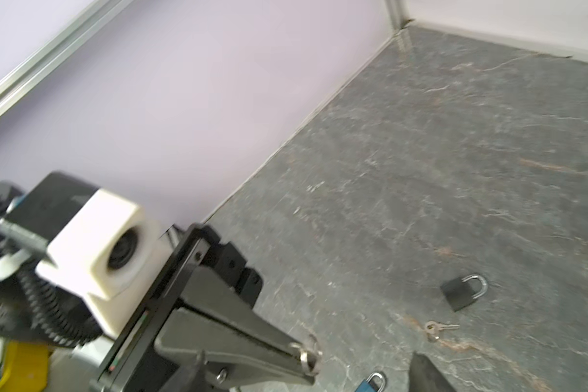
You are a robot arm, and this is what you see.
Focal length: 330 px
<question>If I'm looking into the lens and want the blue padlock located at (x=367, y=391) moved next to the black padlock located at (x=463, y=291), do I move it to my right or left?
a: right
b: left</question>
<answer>b</answer>
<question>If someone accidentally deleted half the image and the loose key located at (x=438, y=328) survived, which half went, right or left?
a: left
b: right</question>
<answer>a</answer>
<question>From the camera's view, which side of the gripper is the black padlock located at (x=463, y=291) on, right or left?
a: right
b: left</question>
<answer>a</answer>
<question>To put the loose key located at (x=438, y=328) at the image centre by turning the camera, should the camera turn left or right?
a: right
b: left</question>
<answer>a</answer>
